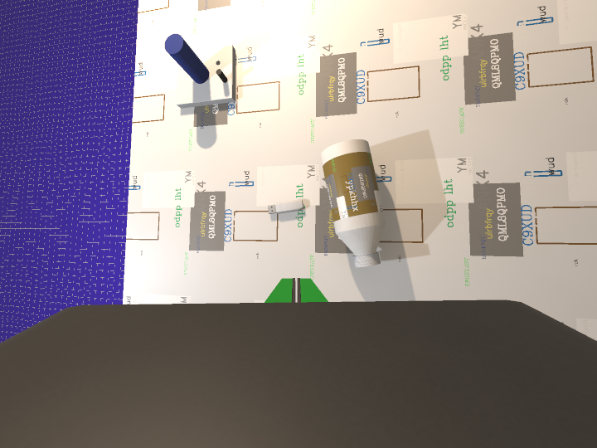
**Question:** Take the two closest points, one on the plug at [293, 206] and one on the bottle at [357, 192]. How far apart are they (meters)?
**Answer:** 0.041

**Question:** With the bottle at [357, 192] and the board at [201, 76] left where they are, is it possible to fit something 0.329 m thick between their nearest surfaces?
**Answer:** no

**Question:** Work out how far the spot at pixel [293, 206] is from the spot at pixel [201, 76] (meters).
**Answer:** 0.236

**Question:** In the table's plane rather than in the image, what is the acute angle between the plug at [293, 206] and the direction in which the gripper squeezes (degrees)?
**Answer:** 7

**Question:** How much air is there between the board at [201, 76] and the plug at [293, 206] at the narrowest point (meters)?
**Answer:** 0.168

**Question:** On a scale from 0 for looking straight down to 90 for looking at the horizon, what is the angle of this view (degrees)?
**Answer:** 11

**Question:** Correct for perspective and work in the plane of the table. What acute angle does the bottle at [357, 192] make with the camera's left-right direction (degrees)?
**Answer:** 80

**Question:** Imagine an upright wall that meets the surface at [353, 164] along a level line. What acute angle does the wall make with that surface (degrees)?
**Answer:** 80

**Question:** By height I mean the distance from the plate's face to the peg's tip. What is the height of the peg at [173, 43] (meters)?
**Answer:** 0.061

